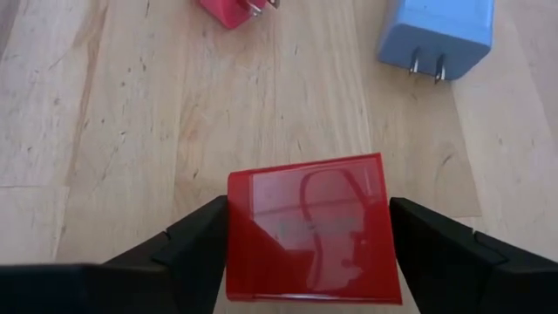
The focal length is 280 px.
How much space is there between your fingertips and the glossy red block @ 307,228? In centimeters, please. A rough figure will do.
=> Roughly 2 cm.
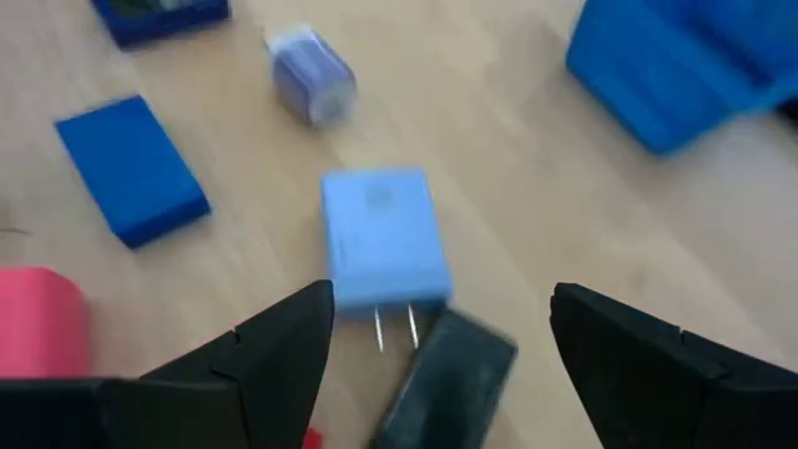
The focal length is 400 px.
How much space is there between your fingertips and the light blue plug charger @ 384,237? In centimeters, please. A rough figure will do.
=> Roughly 5 cm.
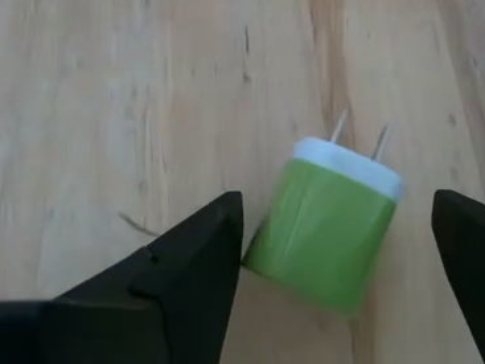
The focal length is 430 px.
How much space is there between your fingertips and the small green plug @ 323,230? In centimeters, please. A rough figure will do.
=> Roughly 2 cm.
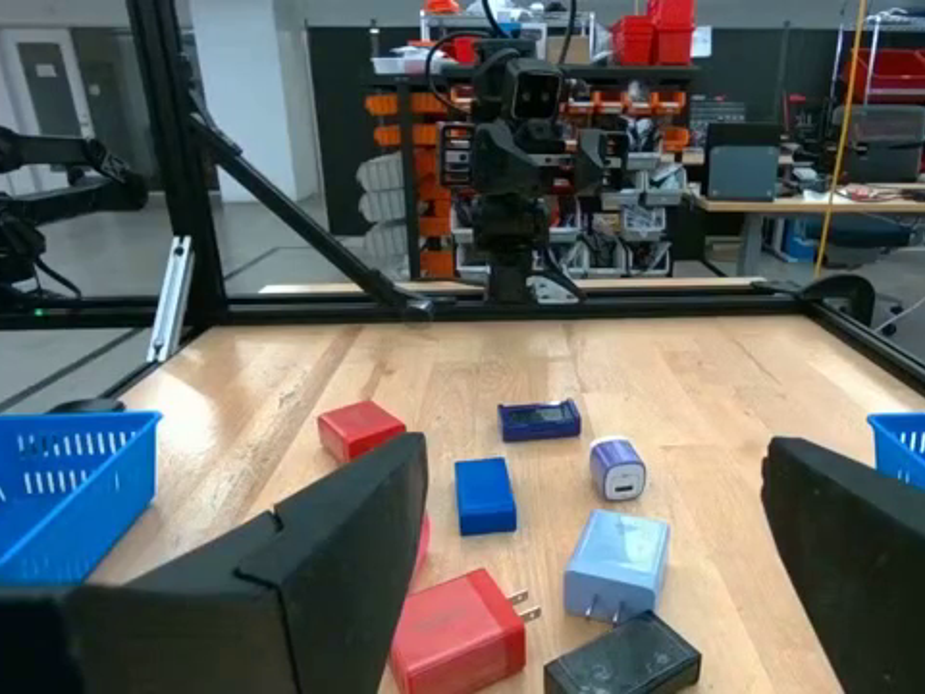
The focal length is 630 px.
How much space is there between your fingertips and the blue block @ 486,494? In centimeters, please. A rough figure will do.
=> Roughly 29 cm.
